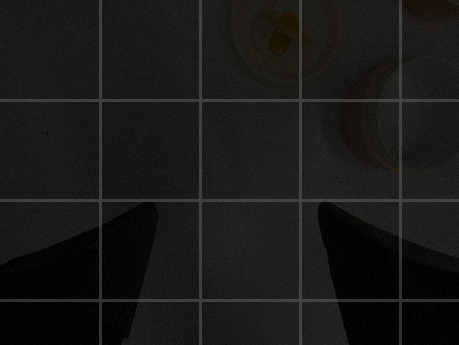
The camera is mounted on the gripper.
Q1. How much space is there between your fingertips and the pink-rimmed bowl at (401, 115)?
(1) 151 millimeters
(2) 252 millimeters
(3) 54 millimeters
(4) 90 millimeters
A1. 2

